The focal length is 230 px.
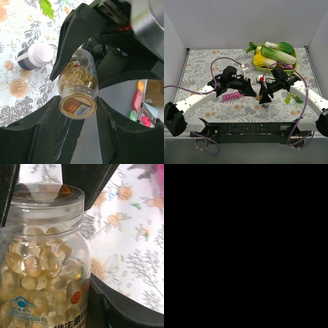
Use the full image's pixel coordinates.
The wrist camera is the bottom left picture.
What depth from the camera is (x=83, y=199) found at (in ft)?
0.313

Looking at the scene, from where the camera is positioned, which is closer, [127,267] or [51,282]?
[51,282]

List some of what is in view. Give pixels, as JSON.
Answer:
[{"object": "clear pill bottle", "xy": [43, 323]}]

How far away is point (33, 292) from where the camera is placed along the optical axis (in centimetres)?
9.4

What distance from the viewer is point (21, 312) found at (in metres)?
0.096

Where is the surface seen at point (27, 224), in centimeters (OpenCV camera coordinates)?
(-2.1, -0.8, 8.5)

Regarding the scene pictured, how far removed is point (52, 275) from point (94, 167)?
0.048 metres

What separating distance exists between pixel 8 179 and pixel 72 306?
0.204 ft

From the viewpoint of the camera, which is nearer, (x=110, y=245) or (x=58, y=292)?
(x=58, y=292)

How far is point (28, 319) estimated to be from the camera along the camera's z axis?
9.7 centimetres

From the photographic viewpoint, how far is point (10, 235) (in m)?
0.089

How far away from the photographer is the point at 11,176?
0.066 metres

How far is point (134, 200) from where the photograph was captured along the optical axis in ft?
1.007

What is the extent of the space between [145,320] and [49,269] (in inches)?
1.62

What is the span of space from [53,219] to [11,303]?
0.138 ft

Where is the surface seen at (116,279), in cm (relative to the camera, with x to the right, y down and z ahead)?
(4.3, 4.2, 29.8)

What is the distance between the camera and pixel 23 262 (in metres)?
0.091

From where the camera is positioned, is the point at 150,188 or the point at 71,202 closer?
the point at 71,202
